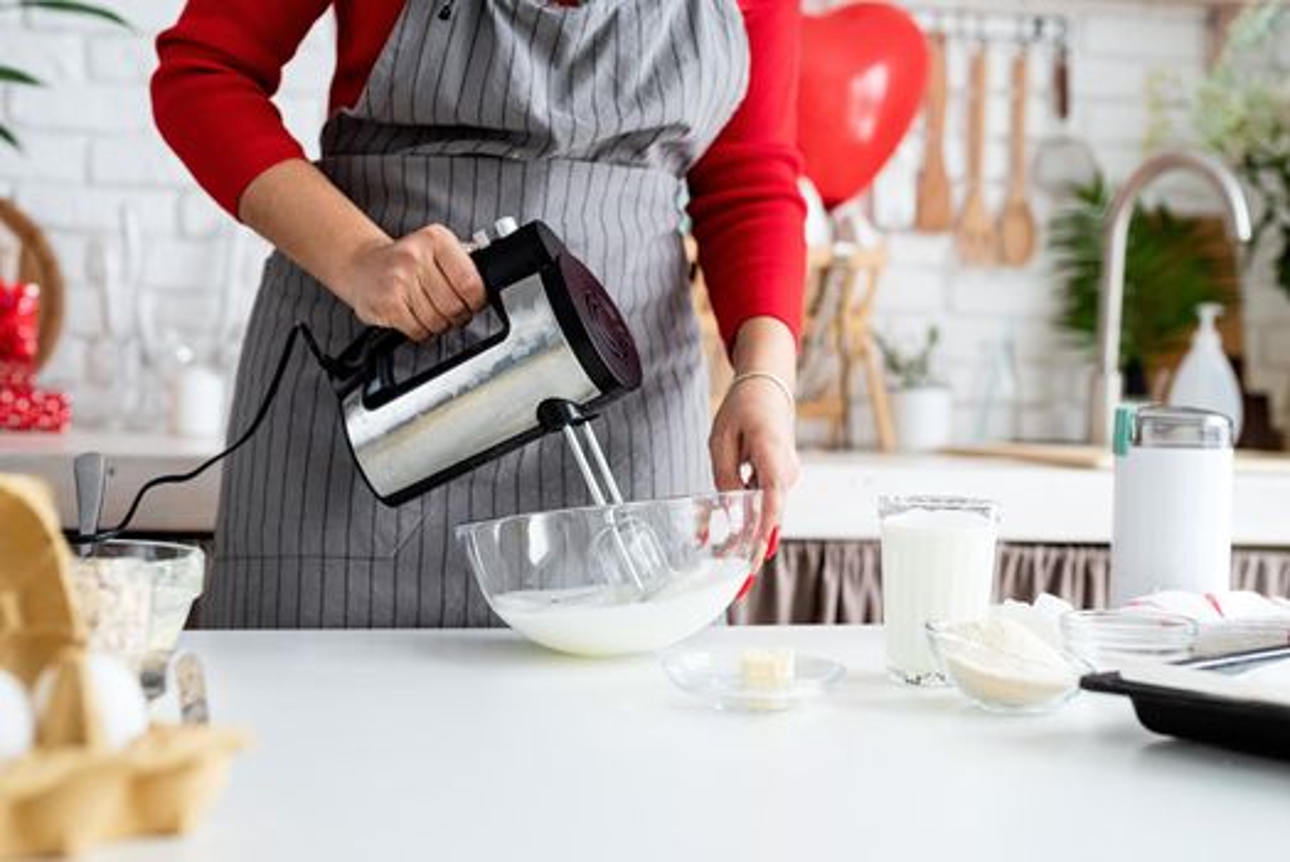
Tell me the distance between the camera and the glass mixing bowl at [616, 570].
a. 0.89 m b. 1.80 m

b

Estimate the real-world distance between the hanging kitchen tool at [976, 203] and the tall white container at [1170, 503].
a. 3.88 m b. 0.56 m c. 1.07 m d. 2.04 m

d

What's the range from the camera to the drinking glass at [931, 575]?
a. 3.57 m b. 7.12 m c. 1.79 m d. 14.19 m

c

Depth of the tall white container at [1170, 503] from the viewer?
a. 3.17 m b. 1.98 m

b

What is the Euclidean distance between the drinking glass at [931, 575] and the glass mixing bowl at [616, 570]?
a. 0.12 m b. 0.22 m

b

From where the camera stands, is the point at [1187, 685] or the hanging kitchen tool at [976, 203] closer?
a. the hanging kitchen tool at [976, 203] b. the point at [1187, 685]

b

